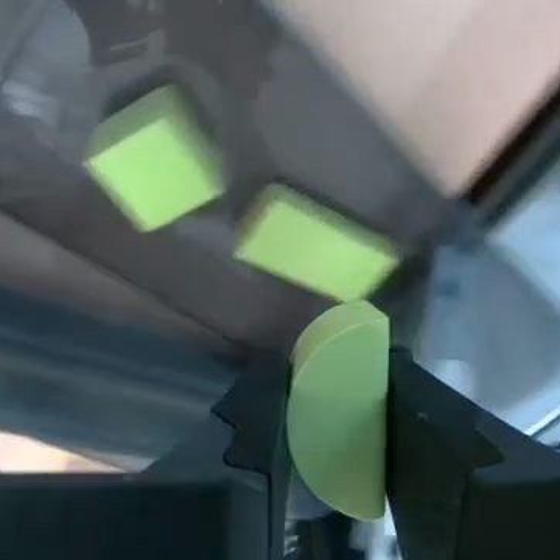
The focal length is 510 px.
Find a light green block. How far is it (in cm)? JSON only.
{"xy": [153, 162], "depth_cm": 14.4}
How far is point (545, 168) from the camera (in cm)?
21.0
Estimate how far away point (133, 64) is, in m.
0.16
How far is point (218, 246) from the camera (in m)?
0.21
